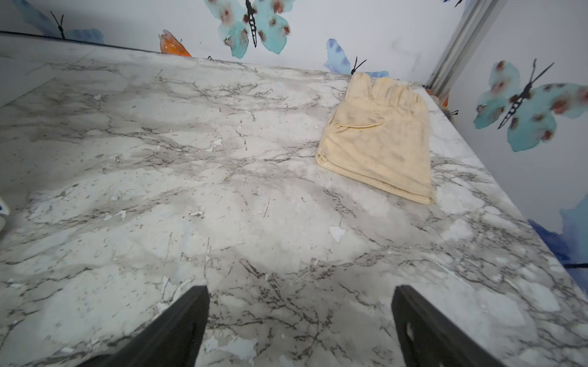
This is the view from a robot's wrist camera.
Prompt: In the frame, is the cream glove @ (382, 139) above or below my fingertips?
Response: In the frame, the cream glove @ (382, 139) is above the fingertips.

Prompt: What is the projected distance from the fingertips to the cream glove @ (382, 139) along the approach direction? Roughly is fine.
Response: Looks like 0.20 m.

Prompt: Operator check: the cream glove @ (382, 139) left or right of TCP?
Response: Right, I think.

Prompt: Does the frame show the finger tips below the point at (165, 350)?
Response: No.

